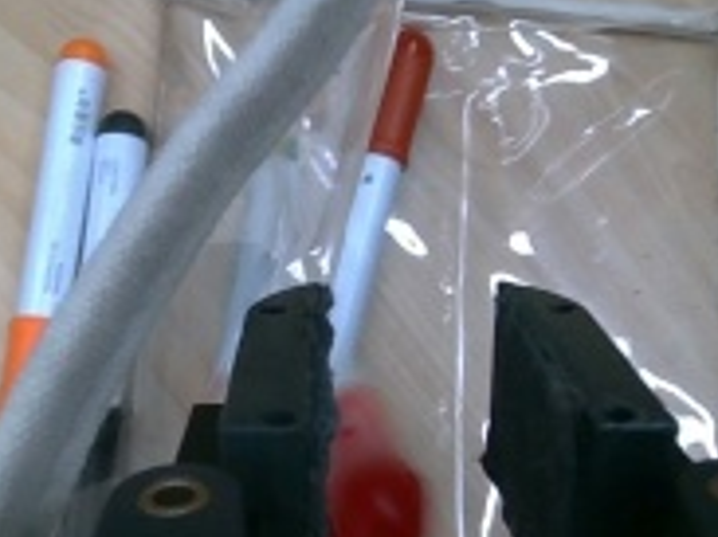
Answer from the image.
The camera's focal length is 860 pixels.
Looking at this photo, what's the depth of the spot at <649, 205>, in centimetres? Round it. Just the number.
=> 29
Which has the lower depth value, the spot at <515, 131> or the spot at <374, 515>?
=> spot at <374, 515>
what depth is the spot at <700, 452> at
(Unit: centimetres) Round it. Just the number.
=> 27
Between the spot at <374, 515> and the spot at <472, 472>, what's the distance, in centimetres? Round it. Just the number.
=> 3
